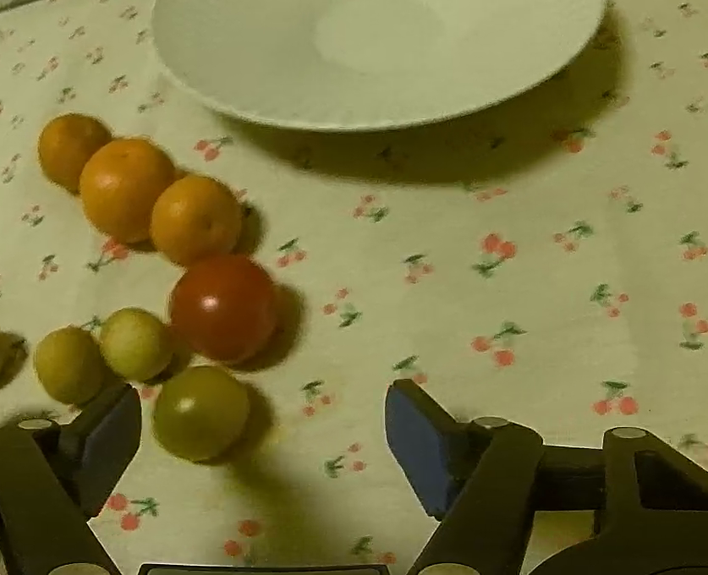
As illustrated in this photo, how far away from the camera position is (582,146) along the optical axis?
9.58 inches

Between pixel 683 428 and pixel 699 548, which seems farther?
pixel 683 428

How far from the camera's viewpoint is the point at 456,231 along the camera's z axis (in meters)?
0.23

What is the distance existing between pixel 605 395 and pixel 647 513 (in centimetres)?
12.9

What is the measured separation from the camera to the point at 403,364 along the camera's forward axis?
0.676 ft

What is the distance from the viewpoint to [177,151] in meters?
0.27

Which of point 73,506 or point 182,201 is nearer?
point 73,506

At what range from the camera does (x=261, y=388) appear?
20.8cm

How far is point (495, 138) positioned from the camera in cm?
25.1

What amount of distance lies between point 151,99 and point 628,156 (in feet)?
0.74

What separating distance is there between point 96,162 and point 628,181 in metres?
0.21

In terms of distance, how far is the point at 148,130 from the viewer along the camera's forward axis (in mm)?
282

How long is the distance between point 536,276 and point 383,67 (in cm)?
12.7

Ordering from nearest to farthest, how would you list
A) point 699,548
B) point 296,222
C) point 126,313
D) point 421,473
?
point 699,548
point 421,473
point 126,313
point 296,222

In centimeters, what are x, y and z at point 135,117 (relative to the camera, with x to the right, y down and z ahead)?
(-10.6, -8.3, 28.8)

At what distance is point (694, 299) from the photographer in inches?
7.96

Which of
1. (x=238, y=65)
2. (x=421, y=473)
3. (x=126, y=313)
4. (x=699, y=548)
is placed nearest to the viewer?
(x=699, y=548)

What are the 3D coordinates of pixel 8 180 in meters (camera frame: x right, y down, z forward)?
(-0.174, -0.053, 0.282)

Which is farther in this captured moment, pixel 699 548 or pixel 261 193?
pixel 261 193

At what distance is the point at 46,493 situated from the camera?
0.234 feet

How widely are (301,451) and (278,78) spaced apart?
0.524 ft

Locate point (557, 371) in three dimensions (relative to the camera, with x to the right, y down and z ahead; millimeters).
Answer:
(66, 28, 197)

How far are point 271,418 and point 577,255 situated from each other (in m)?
0.12
